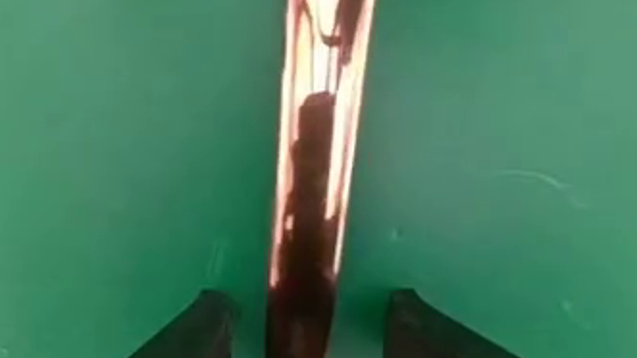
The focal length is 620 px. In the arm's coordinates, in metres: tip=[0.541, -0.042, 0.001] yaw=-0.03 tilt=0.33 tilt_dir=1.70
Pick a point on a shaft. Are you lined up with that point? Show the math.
Shaft: at (306, 247)
Where the gripper would land: (306, 314)
Gap right in the picture ≈ 0.000 m
Gap up in the picture ≈ 0.013 m
Picture right, in the arm's axes = (cos(yaw), sin(yaw)) = (cos(-0.03), sin(-0.03)) = (1.000, -0.030)
Picture up, in the arm's axes = (-sin(yaw), cos(yaw)) = (0.030, 1.000)
Move = gap right × picture right + gap up × picture up = 0.000 × (1.000, -0.030) + 0.013 × (0.030, 1.000) = (0.000, 0.013) m
New position = tip + move = (0.541, -0.042) + (0.000, 0.013) = (0.541, -0.029) m
Length of the move = √(0.000² + 0.013²) = 0.013 m
Lined up (within 0.02 m)? 0.013 < 0.02, so yes
